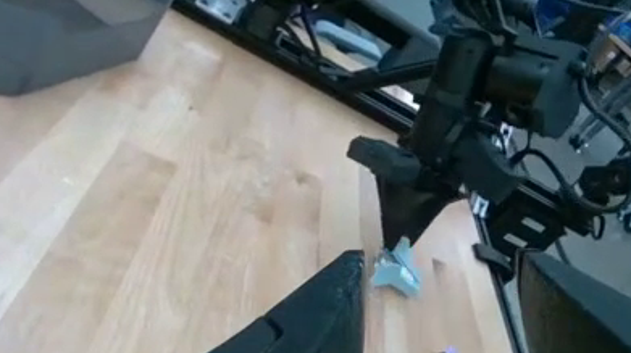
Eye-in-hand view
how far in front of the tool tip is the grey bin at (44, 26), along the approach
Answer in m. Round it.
0.28
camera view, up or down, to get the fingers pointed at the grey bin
up
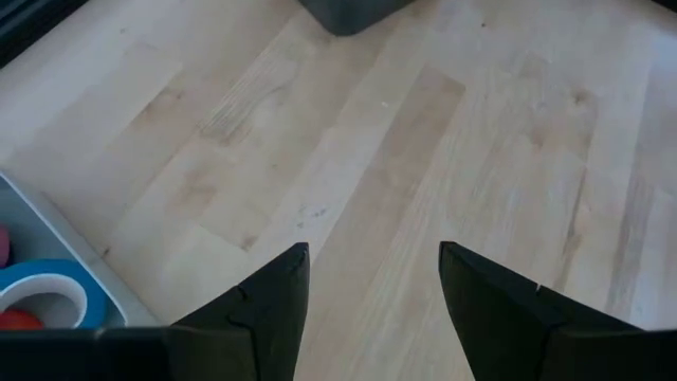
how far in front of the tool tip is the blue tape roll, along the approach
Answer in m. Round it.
0.07
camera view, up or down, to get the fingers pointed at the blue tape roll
down
